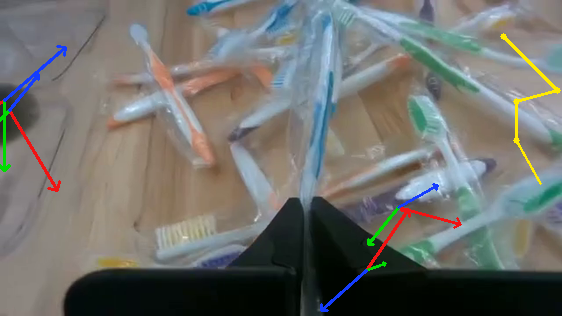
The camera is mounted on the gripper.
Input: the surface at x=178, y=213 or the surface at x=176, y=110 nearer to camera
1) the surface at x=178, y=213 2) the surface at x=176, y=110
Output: 1
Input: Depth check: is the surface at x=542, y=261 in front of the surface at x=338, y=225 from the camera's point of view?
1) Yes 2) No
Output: 2
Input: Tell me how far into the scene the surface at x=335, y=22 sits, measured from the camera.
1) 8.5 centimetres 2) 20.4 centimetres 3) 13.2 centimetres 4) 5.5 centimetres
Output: 2
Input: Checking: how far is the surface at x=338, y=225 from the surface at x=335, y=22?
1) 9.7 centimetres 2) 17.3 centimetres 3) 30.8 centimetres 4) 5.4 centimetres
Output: 2
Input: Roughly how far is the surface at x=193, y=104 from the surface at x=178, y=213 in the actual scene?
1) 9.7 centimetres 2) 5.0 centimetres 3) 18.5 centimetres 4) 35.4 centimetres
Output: 1
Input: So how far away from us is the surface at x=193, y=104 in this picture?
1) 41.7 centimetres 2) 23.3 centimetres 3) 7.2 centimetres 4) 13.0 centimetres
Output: 2
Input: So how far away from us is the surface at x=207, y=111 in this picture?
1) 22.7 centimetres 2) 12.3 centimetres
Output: 1
